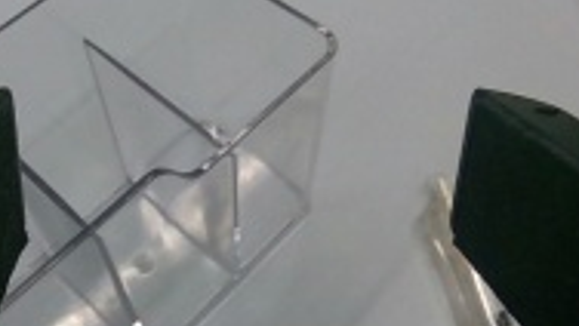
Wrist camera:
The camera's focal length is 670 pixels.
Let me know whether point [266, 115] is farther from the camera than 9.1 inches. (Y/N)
N.
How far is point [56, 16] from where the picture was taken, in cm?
Looks like 17.6 centimeters.
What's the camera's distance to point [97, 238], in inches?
Maybe 5.3 inches.
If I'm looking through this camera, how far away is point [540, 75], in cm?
It's about 28.9 centimeters away.
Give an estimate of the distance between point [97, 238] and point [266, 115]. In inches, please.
Somewhere around 2.1 inches.
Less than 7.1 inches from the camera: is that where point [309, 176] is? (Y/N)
N.
